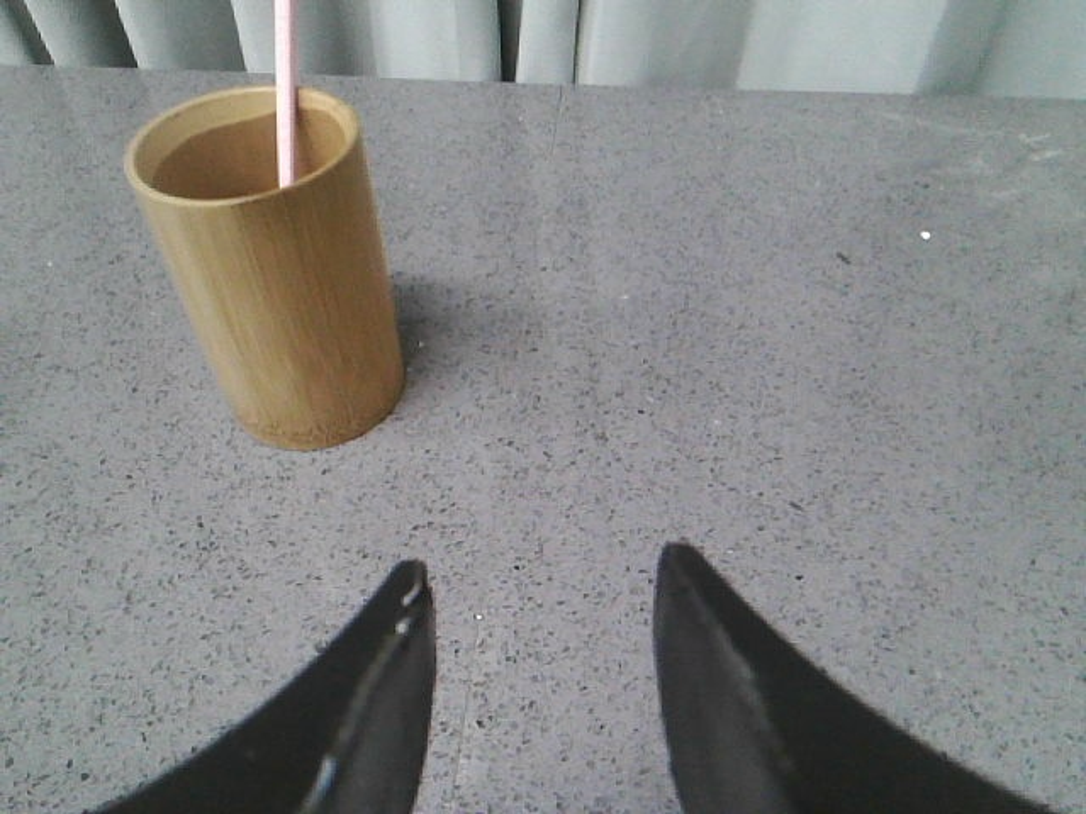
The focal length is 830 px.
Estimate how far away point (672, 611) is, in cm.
9.8
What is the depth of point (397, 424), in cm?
37.2
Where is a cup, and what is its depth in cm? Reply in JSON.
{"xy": [277, 270], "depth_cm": 28.9}
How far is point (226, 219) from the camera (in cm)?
27.1
